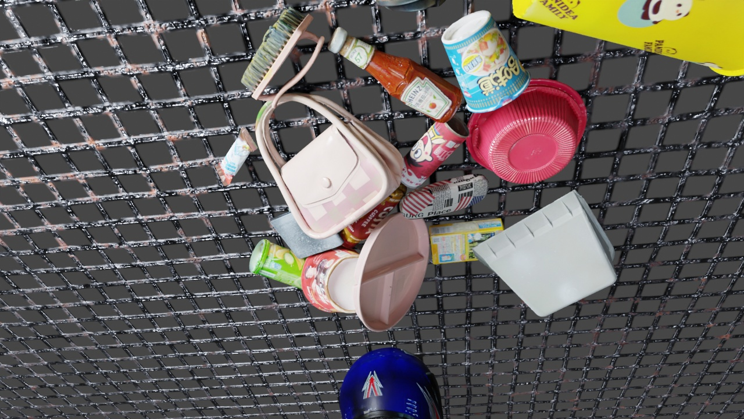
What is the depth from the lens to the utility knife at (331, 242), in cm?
103.6
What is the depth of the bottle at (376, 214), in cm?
96.6
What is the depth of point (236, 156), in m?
0.877
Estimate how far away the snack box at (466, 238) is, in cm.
103.9
